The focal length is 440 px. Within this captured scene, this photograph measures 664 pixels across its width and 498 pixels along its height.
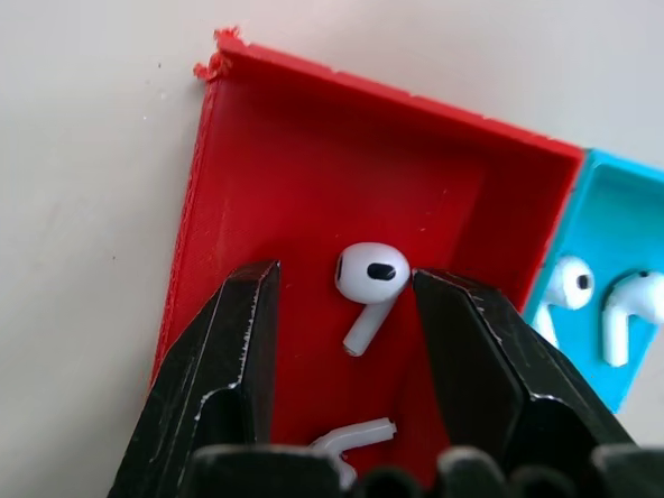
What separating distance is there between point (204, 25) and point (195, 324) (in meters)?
0.062

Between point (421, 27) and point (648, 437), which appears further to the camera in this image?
point (648, 437)

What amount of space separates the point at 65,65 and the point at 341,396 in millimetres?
100

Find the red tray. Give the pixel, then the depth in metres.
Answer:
[289,151], 0.098 metres

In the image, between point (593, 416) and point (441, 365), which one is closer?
point (593, 416)

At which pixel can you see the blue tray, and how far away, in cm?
(625, 197), 11.7 cm

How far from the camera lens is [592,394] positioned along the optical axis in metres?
0.065

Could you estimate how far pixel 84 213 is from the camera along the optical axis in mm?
95

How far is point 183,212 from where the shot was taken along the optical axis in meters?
0.096

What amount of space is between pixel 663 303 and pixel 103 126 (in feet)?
0.478

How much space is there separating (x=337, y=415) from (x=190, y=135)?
8.0 cm

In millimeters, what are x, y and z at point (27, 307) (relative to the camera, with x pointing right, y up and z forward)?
(-69, -13, 97)

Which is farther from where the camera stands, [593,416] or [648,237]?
[648,237]

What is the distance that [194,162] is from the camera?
0.093m

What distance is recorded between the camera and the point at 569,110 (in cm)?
11.4

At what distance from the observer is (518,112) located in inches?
4.40

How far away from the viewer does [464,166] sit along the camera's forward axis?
0.358ft

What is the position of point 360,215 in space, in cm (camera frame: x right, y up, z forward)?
(0.7, 0.8, 10.7)

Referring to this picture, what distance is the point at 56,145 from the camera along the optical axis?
3.59 inches
